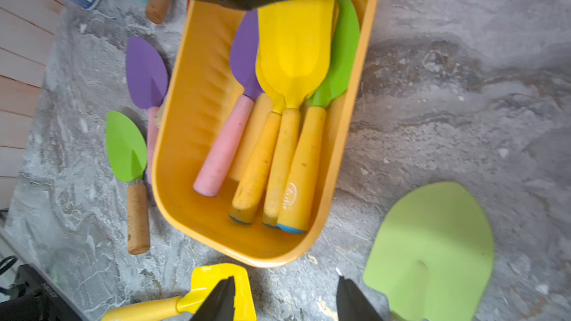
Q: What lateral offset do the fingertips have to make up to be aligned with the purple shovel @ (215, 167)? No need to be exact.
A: left: 0.07 m
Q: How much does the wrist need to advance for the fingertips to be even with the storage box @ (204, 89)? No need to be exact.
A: about 0.17 m
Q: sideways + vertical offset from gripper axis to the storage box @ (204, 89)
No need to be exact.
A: left: 0.09 m; up: 0.05 m
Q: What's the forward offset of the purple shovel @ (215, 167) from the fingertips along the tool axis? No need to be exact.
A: about 0.13 m
